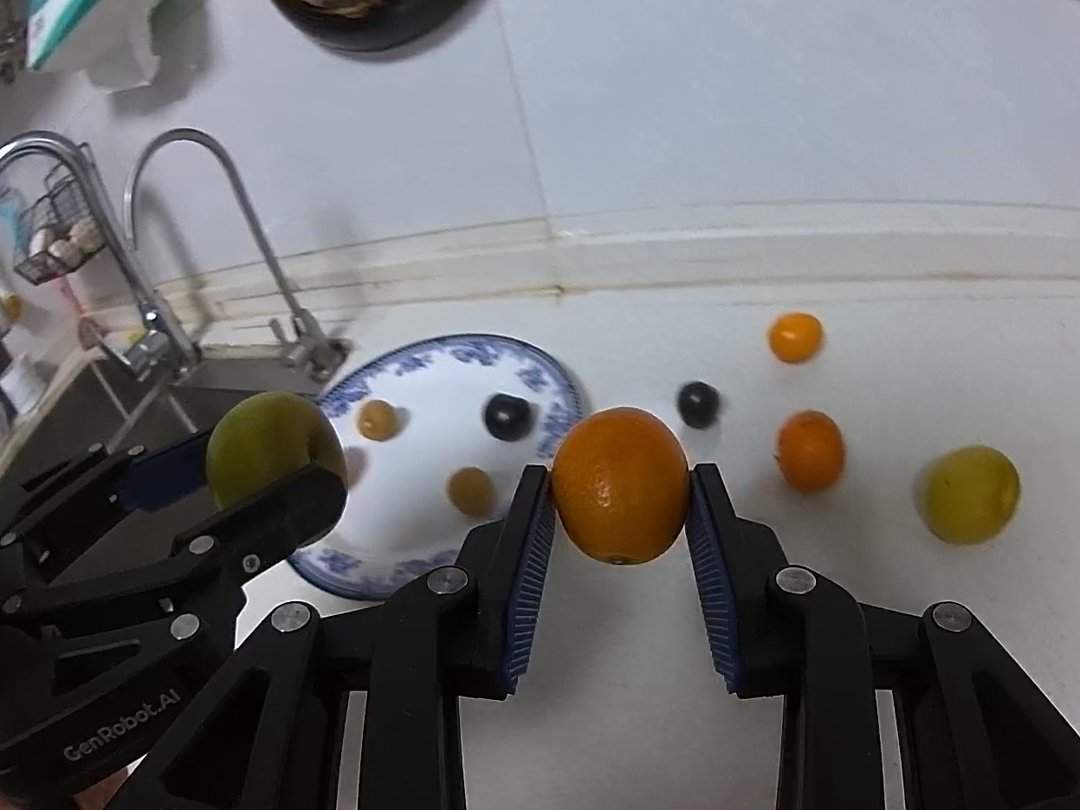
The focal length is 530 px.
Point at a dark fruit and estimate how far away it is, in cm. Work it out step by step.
Pixel: (508, 414)
Opposite edges: (482, 411), (535, 425)
Size in the image = √((535 - 482)² + (425 - 411)²) = 55 px
True size ≈ 3.3 cm
Depth = focal length × true size / size in the image = 530 × 3.3 / 55 = 31.8 cm
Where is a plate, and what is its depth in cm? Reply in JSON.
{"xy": [404, 365], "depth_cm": 38.3}
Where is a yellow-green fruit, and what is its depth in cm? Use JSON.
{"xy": [972, 492], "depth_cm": 18.8}
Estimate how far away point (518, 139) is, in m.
0.387
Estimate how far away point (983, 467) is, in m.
0.191
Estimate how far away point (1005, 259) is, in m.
0.357
